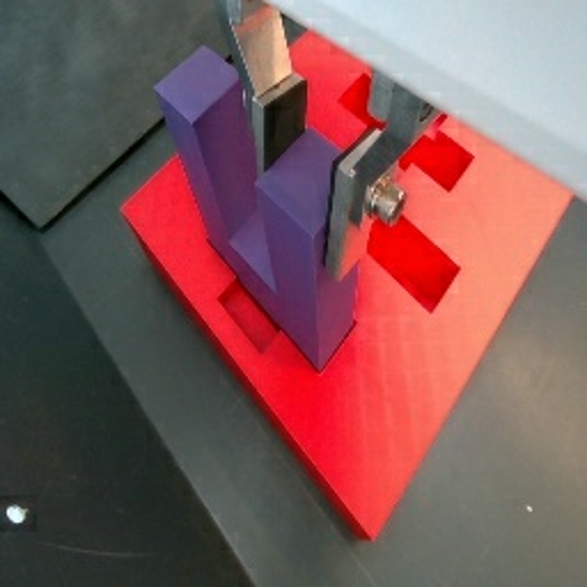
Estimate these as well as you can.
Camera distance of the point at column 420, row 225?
241 mm
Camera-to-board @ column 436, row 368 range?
206 mm
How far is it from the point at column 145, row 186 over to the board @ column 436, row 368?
219 mm
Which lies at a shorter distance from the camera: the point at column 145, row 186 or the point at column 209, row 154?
the point at column 209, row 154
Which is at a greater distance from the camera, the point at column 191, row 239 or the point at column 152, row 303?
the point at column 152, row 303
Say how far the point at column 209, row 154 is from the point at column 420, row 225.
145 mm
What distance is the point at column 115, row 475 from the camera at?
193 mm
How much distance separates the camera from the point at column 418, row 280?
266 mm
